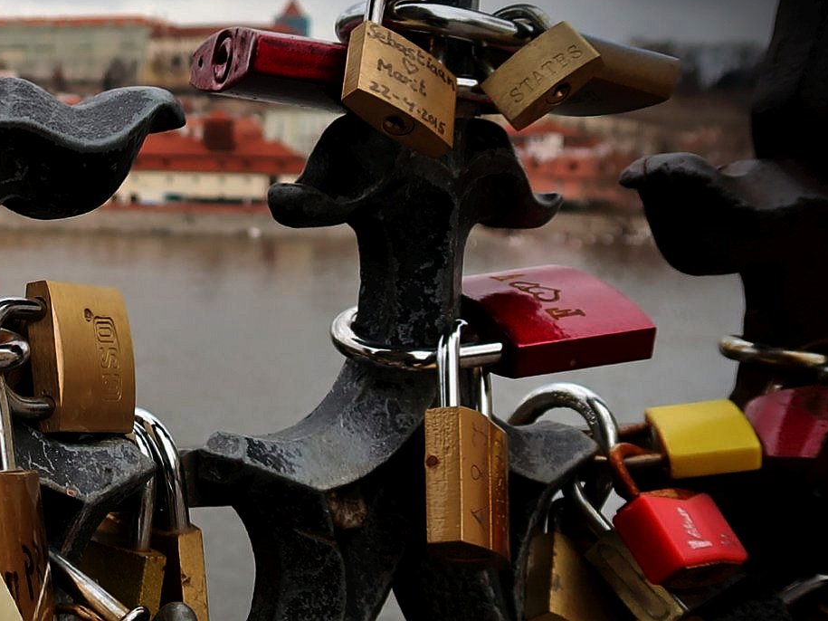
the camera and the dark red padlock at <555, 320> more than 130 centimetres apart?
no
Next: the spot at pixel <802, 105> or the spot at pixel <277, 73>, which is closer to the camera?
the spot at pixel <277, 73>
Let me know the depth of the brass padlock at <463, 471>.
around 47.0 centimetres
What's the straight distance from the dark red padlock at <555, 320> over to the brass padlock at <463, 471>?
around 6.5 centimetres
The spot at pixel <83, 487> to the spot at pixel <802, 105>, how far?
around 28.0 centimetres
